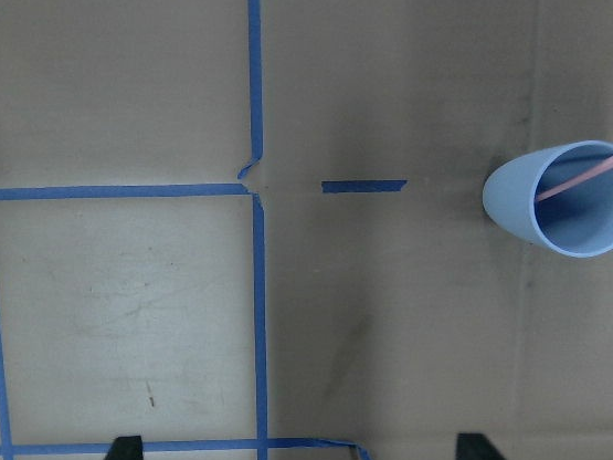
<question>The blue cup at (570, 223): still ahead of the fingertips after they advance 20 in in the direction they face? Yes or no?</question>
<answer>no</answer>
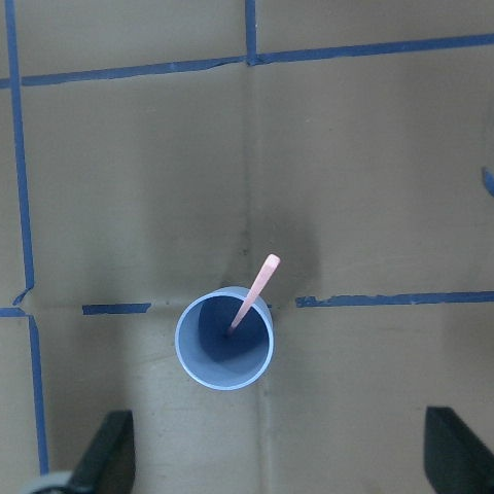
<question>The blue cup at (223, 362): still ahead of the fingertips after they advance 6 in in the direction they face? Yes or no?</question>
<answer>yes</answer>
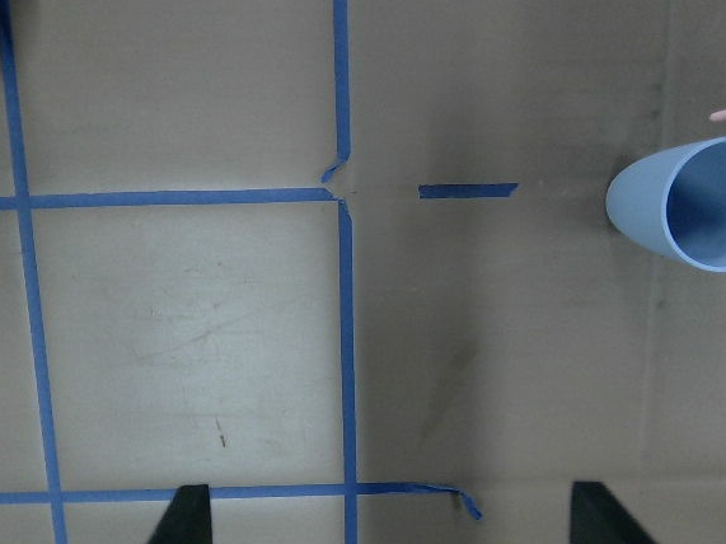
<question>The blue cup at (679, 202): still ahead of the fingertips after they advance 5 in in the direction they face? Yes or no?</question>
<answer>yes</answer>
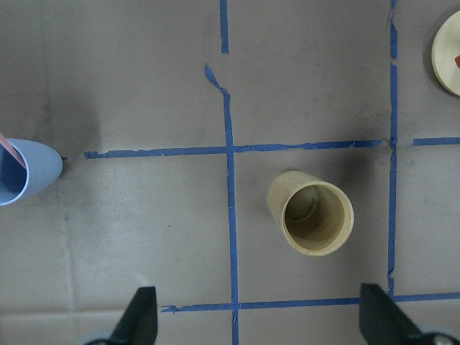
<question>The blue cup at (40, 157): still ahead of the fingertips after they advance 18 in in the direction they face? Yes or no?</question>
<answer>no</answer>
